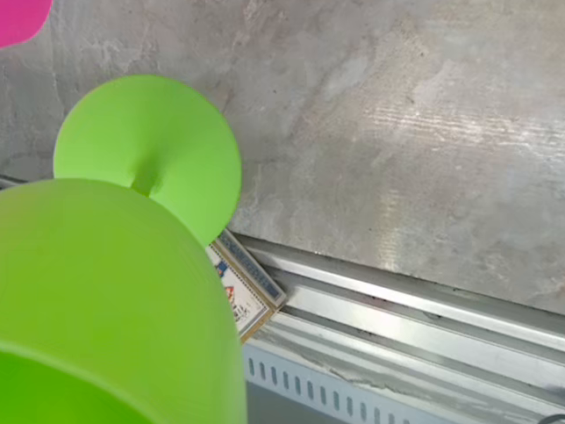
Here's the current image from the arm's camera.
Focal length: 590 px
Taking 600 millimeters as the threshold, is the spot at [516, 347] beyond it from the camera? No
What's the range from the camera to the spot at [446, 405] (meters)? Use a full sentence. The spot at [446, 405] is at a depth of 0.411 meters.
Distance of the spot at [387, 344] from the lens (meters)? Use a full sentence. From the viewpoint of this photo, the spot at [387, 344] is 0.416 meters away.
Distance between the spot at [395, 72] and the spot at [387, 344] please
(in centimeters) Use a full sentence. The spot at [395, 72] and the spot at [387, 344] are 18.2 centimeters apart.
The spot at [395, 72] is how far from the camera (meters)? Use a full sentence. From the viewpoint of this photo, the spot at [395, 72] is 0.320 meters away.
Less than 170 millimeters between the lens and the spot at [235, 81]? No
